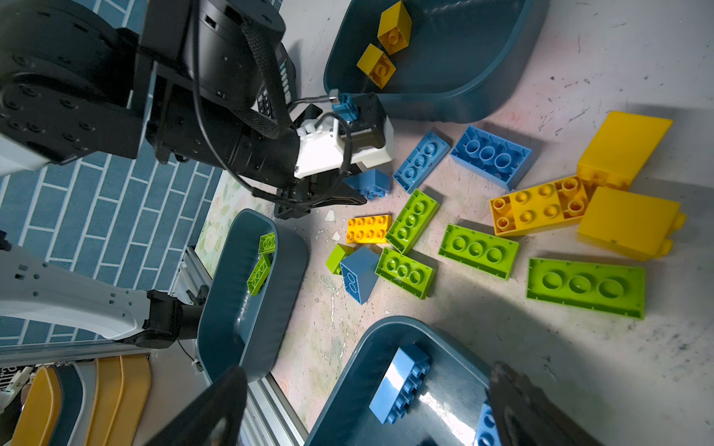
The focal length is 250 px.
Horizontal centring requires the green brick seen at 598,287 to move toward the left.
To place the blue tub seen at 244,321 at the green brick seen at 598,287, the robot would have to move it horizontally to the right in the image.
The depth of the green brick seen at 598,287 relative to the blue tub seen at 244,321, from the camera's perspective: closer.
